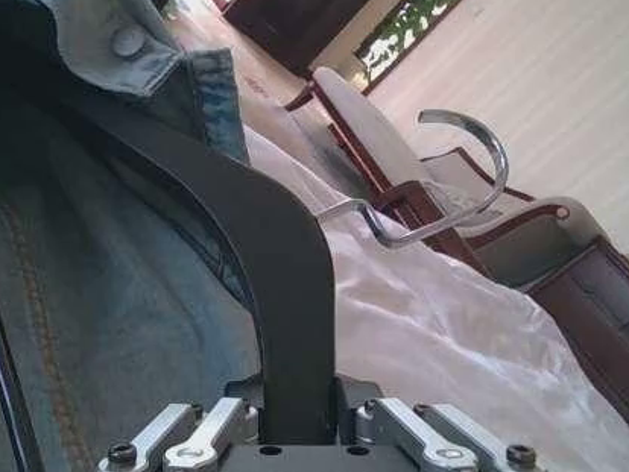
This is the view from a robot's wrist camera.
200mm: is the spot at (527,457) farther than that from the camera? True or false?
false
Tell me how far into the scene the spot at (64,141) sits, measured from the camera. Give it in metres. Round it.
about 0.33m
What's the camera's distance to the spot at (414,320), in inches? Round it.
about 28in
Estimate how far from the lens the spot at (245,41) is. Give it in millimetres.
about 4482mm
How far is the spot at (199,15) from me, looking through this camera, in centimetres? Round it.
about 396cm
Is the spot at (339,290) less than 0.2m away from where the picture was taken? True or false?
false
